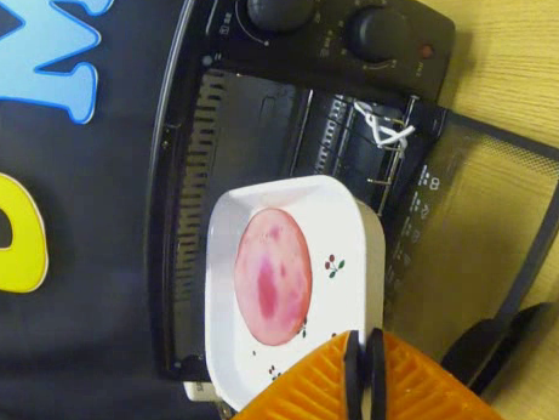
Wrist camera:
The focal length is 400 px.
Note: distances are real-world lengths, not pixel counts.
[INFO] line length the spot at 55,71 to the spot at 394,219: 65.1 cm
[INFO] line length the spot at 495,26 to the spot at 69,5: 67.9 cm
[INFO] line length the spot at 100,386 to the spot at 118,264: 41.9 cm
